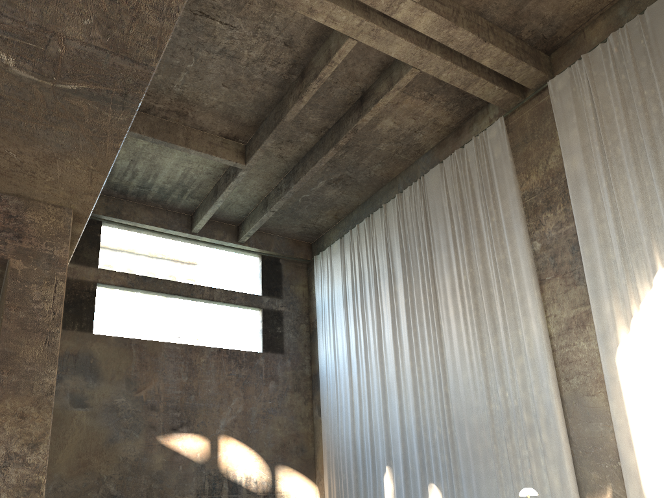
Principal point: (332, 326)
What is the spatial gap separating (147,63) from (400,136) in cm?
1051

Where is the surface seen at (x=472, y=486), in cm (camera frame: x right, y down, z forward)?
(277, 315, 1123)

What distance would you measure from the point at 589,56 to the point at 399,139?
4.47 meters

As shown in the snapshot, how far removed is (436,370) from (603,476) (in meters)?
4.16

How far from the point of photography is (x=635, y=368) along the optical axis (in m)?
8.80

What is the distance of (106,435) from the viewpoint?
1372cm

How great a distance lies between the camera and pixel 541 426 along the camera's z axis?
9.97 m

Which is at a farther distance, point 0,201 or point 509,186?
point 509,186

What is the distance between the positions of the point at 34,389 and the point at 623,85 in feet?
32.4

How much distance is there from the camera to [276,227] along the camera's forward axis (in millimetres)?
17256

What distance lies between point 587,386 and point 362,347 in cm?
649

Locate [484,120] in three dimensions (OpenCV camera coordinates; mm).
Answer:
(3327, -4469, 12416)

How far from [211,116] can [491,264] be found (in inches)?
265

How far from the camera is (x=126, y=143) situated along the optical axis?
13070mm

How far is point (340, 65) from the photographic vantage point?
1111 centimetres

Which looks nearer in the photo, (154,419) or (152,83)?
(152,83)

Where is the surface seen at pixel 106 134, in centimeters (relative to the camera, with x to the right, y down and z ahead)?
(-167, -142, 421)

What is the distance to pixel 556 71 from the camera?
1095cm

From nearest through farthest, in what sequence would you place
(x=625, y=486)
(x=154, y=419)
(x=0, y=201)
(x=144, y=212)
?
(x=0, y=201), (x=625, y=486), (x=154, y=419), (x=144, y=212)

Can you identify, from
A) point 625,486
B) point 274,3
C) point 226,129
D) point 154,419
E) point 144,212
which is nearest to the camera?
point 625,486

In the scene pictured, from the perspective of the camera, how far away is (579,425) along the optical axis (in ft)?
31.5

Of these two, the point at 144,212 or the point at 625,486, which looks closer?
the point at 625,486

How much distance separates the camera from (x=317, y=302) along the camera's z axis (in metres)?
17.3
